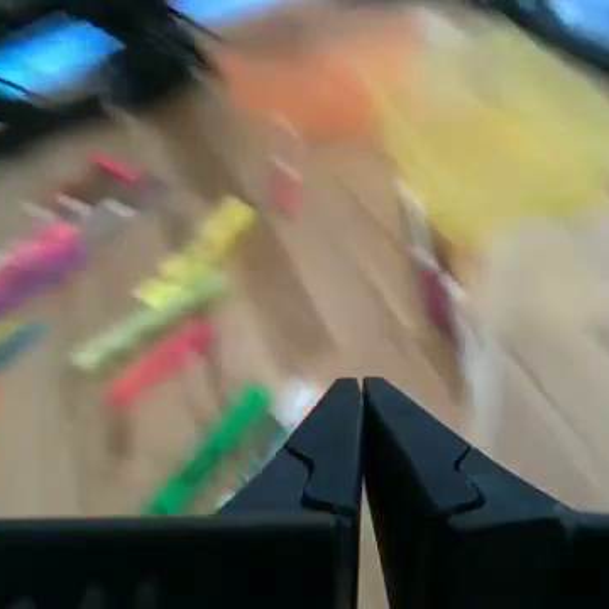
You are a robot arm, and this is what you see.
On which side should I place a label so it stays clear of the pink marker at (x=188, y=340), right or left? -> right
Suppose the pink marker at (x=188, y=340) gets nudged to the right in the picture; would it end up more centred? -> yes
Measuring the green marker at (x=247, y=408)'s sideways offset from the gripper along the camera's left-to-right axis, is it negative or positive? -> negative
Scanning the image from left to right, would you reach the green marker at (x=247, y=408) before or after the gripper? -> before
